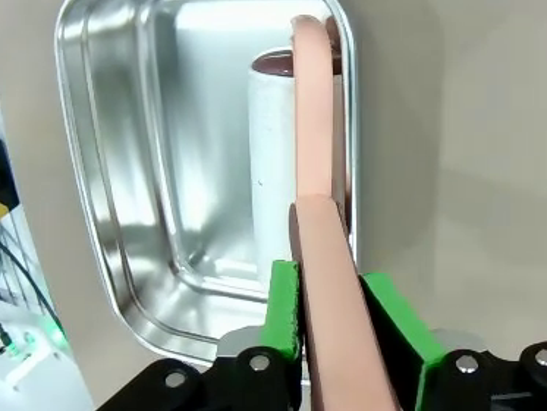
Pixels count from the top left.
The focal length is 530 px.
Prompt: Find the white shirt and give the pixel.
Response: I don't see the white shirt anywhere in the frame.

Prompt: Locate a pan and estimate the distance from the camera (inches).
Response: column 128, row 140, 10 inches

